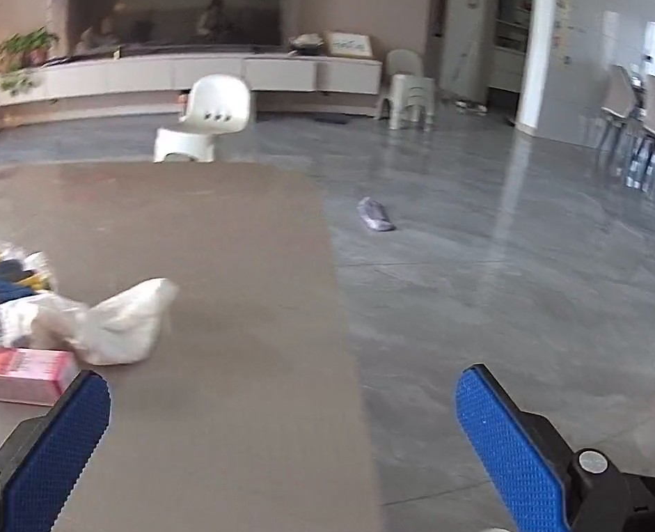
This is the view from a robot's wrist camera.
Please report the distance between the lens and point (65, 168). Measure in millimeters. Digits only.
578

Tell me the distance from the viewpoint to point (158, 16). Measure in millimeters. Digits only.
2158

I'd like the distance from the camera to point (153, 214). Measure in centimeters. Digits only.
46.7

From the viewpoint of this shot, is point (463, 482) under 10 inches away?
No

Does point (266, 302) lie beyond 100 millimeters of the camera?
Yes

